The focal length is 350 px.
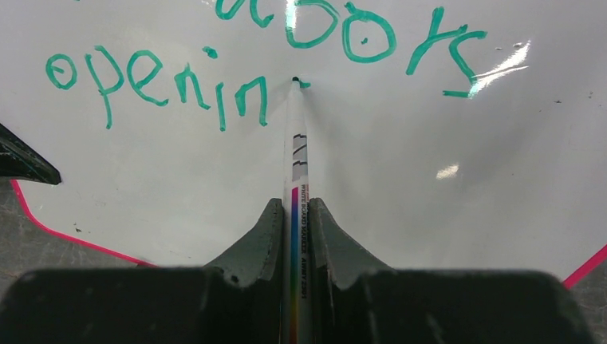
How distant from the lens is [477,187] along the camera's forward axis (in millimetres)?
187

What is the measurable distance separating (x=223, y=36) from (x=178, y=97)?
0.153 feet

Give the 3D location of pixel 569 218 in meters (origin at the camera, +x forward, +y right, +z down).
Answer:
(0.186, 0.144, 0.025)

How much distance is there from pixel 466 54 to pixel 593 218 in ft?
0.388

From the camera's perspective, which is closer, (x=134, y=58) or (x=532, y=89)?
(x=532, y=89)

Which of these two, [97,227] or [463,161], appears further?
[97,227]

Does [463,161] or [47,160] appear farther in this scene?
[47,160]

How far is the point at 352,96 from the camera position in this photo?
171mm

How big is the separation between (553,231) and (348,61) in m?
0.150

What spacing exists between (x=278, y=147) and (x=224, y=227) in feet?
0.300

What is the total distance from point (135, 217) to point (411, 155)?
21.7 cm

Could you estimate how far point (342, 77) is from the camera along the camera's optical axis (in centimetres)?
16.8

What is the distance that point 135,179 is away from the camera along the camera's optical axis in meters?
0.245

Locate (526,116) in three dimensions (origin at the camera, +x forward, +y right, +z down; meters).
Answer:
(0.157, 0.103, -0.026)

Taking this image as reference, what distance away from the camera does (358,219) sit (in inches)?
8.67

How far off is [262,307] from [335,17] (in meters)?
0.135

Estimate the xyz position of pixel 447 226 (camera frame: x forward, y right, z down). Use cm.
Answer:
(20.8, 8.6, 3.3)

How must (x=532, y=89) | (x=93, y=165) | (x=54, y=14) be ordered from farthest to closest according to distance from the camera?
(x=93, y=165)
(x=54, y=14)
(x=532, y=89)

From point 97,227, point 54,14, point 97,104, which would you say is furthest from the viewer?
point 97,227

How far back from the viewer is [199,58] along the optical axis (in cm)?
17.8

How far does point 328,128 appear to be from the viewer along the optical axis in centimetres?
18.4

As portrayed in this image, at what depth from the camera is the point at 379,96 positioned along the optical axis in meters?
0.168

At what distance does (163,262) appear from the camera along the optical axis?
1.011 ft
